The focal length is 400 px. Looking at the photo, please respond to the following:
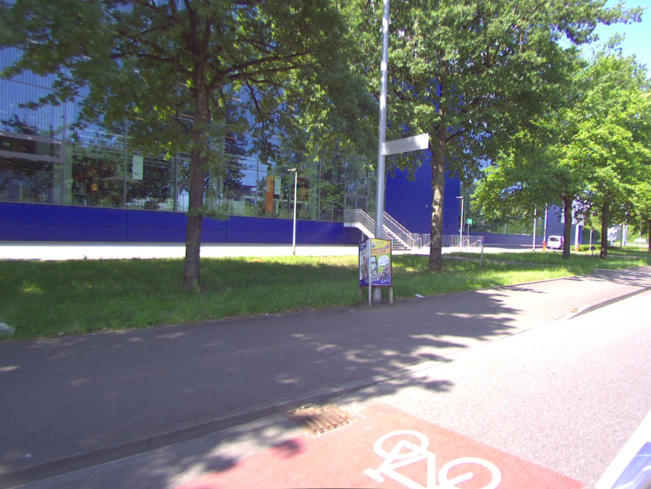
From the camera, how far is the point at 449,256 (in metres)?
22.6

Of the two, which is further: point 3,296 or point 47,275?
point 47,275

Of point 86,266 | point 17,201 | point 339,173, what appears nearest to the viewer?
point 86,266

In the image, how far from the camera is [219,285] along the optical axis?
9.95 m

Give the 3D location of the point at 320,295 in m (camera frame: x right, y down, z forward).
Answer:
(-0.09, 0.94, 7.70)

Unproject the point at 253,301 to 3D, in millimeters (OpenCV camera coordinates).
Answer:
(-1217, 926, 6855)

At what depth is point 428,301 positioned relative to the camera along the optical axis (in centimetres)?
839

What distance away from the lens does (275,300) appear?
23.2ft

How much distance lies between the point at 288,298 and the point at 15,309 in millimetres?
4031

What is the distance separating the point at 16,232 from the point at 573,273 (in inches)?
929

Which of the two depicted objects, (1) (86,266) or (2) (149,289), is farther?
(1) (86,266)

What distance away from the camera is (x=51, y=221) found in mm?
19252

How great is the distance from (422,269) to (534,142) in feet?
22.2

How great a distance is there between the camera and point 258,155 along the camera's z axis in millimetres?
13890

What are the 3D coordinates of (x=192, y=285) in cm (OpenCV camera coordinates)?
(-301, 89, 925)

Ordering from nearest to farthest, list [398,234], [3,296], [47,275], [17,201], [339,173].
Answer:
[3,296] < [47,275] < [17,201] < [398,234] < [339,173]

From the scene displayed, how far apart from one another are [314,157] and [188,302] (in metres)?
10.9

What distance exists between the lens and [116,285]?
29.8 feet

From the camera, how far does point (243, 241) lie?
26.0 meters

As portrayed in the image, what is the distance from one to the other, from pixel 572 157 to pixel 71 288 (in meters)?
25.5

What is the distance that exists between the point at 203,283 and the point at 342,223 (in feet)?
73.6

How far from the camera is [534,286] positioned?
11.2 metres

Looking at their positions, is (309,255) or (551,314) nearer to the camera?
(551,314)
